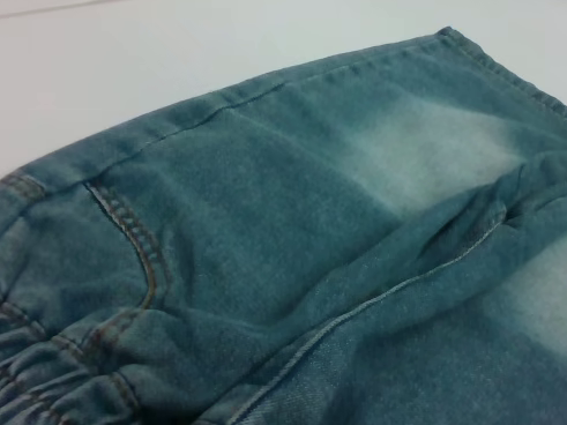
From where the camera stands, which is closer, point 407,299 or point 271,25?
point 407,299

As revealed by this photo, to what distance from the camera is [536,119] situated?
511 millimetres

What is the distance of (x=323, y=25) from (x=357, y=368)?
316 millimetres

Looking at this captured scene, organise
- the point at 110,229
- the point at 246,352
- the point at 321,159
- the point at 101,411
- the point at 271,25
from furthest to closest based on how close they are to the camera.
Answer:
the point at 271,25 → the point at 321,159 → the point at 110,229 → the point at 246,352 → the point at 101,411

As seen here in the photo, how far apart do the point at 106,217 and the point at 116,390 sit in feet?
0.312

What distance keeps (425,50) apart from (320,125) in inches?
6.37

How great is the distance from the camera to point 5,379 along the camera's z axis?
0.229 m

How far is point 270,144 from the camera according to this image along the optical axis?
387 mm

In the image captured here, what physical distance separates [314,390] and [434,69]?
32.8cm

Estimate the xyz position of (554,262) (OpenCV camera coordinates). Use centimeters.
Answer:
(14.9, 2.8, 39.1)

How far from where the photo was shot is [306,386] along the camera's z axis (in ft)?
0.839

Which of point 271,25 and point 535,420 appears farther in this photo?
point 271,25

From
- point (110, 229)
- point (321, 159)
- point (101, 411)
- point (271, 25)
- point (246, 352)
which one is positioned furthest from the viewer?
point (271, 25)

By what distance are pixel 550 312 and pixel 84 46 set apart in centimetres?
29.7

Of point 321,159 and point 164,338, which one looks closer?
point 164,338

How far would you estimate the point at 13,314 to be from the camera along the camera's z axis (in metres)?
0.250

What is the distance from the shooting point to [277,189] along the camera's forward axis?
1.187 ft

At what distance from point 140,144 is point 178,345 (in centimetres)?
13.1

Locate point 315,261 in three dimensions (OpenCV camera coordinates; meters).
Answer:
(0.015, 0.023, 0.332)

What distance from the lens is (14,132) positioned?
34.4 centimetres

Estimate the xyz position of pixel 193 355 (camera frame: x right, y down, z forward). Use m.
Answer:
(-0.032, 0.052, 0.253)

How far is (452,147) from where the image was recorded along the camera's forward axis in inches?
17.60

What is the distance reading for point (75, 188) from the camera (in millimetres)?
312
